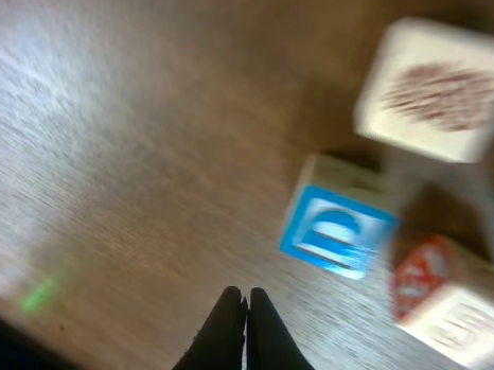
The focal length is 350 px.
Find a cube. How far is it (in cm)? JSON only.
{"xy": [341, 221], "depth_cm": 11.4}
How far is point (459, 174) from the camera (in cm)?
12.4
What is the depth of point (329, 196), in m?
0.114
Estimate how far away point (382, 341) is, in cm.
16.7
